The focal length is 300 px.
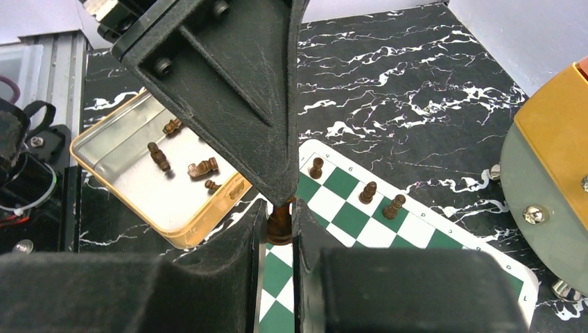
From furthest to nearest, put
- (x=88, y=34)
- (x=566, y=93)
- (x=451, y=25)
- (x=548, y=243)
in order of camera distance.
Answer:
(x=451, y=25), (x=88, y=34), (x=548, y=243), (x=566, y=93)

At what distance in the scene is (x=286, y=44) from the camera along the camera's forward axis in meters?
0.115

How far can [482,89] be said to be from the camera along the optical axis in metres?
0.510

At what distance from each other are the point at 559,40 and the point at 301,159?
44.9 centimetres

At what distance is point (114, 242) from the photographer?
346mm

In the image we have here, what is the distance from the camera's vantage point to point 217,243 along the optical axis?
87 millimetres

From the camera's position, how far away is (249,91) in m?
0.118

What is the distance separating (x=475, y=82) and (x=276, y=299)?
484 mm

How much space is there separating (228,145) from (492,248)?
0.380m

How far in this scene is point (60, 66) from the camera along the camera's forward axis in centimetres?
48.7

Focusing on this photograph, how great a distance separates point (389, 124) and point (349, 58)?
0.503 feet

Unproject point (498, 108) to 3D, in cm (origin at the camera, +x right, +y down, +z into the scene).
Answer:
(33.6, -10.1, 49.1)

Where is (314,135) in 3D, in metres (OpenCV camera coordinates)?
(0.029, -0.049, 0.439)

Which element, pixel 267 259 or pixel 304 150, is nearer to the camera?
pixel 267 259

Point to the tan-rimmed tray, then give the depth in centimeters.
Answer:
[118, 159], 39.6 centimeters

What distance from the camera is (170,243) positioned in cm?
34.2

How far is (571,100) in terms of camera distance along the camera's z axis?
284 mm

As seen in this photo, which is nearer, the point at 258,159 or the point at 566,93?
the point at 258,159
